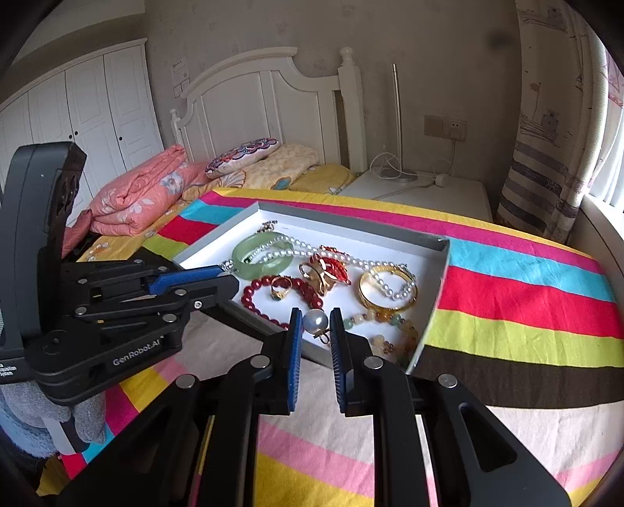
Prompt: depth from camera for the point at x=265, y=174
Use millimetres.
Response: approximately 891 millimetres

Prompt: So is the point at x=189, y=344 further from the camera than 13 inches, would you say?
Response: no

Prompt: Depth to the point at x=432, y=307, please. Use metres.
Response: approximately 0.172 metres

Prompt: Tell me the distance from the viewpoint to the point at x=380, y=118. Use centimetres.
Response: approximately 87.4 centimetres

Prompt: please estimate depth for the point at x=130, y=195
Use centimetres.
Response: approximately 83.5 centimetres

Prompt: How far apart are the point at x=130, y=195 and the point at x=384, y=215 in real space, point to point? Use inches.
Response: approximately 42.7 inches

